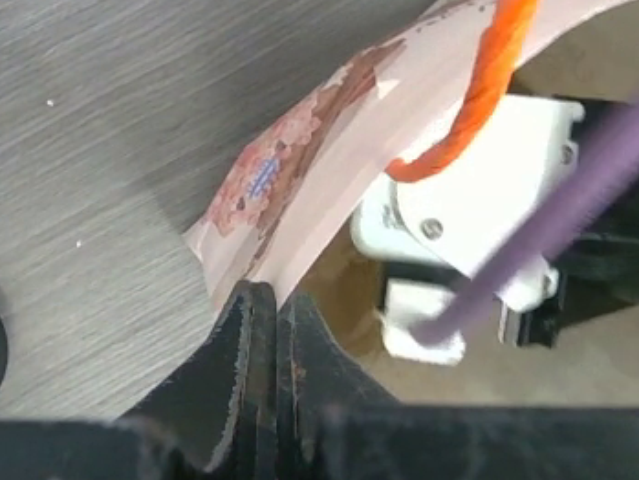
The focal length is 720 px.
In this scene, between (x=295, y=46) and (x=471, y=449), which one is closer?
(x=471, y=449)

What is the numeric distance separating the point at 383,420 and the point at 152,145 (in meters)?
0.349

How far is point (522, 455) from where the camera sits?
3.4 centimetres

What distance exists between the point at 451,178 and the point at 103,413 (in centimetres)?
27.7

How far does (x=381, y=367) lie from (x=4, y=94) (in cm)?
24.5

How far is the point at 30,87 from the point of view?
0.348 m

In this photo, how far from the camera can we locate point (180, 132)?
1.216ft

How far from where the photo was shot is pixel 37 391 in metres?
0.376

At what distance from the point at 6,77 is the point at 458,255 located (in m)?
0.261

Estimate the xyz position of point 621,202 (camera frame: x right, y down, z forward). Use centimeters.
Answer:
(9.1, -1.2, 22.0)

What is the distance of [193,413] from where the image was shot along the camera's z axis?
0.265 feet

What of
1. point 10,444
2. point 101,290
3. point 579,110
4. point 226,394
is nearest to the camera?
point 10,444

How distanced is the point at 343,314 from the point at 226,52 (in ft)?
0.504

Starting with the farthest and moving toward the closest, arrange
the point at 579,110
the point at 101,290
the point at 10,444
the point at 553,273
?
the point at 101,290, the point at 553,273, the point at 579,110, the point at 10,444

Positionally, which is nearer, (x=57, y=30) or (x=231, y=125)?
(x=57, y=30)

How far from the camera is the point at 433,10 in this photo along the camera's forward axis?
389 millimetres

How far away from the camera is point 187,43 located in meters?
0.363

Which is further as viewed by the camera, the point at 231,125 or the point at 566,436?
the point at 231,125

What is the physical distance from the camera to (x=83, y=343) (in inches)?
14.88

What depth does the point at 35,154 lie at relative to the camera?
354mm

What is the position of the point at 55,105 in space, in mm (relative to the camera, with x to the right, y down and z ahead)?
(-132, -68, 352)

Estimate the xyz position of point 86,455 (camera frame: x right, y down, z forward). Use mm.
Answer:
(-11, 10, 33)

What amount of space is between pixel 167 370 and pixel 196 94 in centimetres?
15.0
